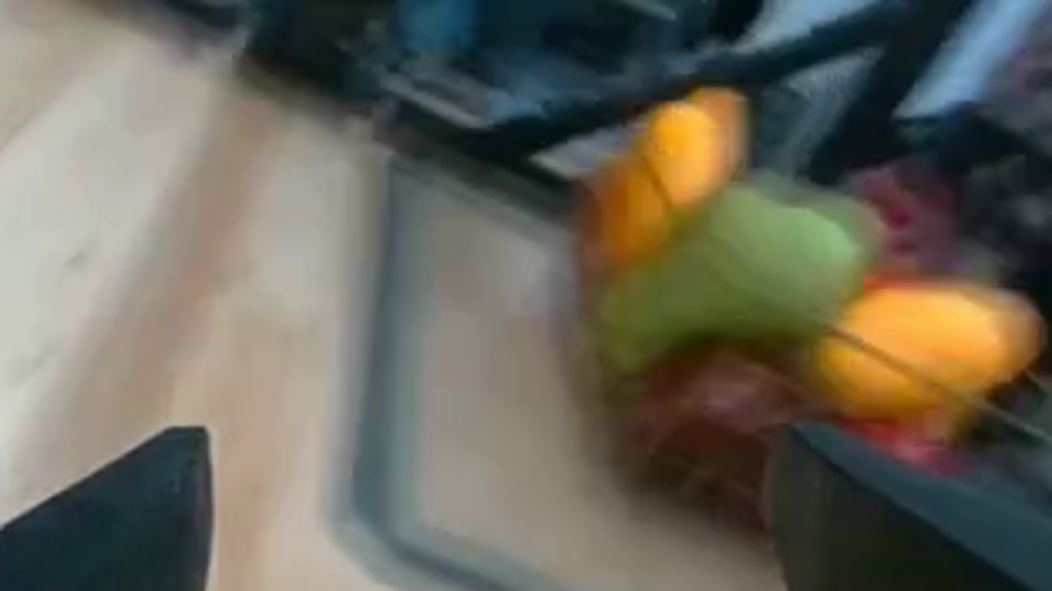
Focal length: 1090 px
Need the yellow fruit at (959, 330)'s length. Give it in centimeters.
10.9
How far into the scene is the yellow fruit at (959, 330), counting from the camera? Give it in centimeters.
49.6
